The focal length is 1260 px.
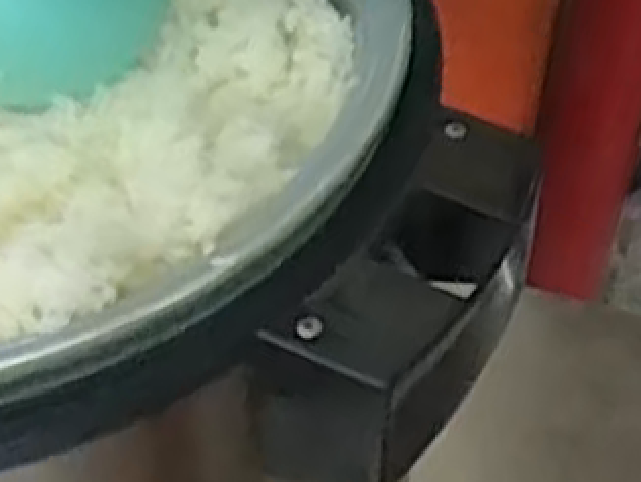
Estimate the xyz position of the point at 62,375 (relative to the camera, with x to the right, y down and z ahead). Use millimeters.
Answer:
(-70, 36, 353)

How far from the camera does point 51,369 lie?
34.9cm

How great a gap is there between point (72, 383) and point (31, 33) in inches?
6.19

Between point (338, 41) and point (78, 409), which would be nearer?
point (78, 409)

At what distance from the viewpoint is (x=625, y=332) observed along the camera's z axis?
776 mm

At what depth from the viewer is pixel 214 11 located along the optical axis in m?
0.490

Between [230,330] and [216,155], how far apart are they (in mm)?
71

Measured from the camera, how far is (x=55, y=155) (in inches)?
17.51

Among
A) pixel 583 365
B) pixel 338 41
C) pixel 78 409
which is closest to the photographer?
pixel 78 409

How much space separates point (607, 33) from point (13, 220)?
1177 mm

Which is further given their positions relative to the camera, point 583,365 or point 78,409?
point 583,365

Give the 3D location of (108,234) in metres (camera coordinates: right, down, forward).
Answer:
(-0.060, -0.002, 0.366)

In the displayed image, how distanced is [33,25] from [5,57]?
0.052 feet

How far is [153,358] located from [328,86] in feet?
0.496

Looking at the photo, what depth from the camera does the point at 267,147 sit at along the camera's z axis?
1.363 feet

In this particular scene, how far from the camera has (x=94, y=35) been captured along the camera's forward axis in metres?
0.466

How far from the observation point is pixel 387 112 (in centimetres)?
43.7

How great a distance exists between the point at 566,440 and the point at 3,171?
0.392 meters

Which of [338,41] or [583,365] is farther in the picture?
[583,365]

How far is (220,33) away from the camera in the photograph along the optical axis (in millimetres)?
487

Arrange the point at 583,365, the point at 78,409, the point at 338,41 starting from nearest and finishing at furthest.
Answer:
the point at 78,409
the point at 338,41
the point at 583,365

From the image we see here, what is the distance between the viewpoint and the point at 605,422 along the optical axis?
72.1 centimetres

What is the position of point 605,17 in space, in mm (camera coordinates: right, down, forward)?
(338, -265, 1464)
